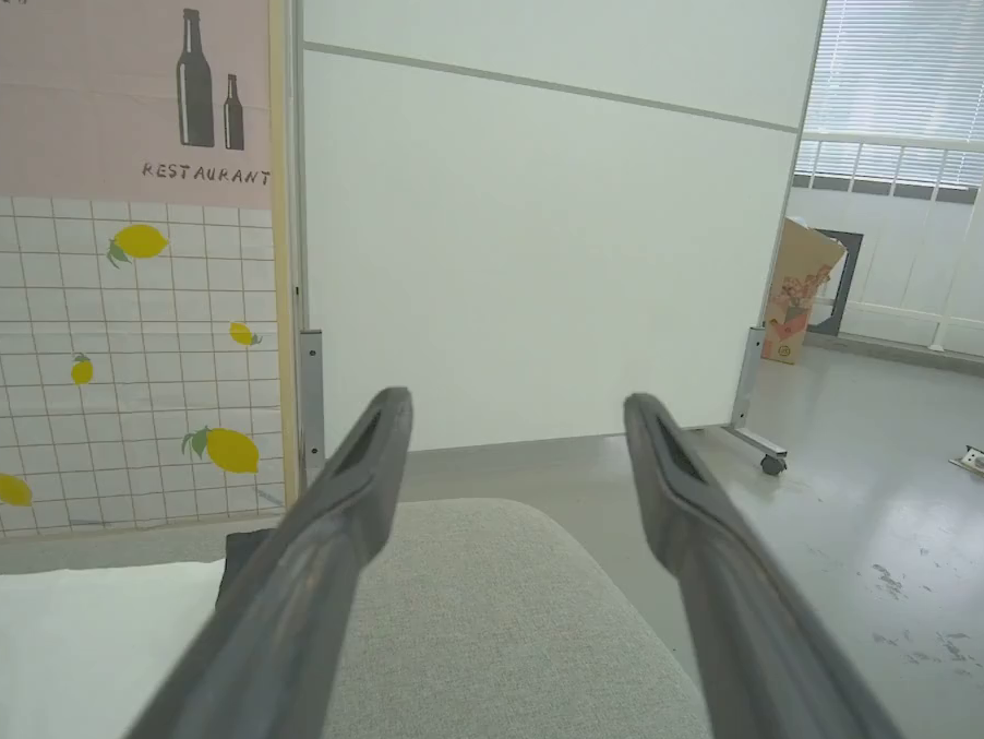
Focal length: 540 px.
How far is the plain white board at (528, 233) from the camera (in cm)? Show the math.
Actual size ≈ 78.0 cm
Edge pixels: (496, 441), (551, 90)
Apparent size = √((551 − 496)² + (441 − 90)²) = 355 px
Distance from the camera = focal length × actual size ÷ apparent size = 540 × 78.0 ÷ 355 = 118.6 cm
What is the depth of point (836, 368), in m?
2.430
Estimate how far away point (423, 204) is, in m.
1.074
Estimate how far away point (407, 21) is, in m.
0.967
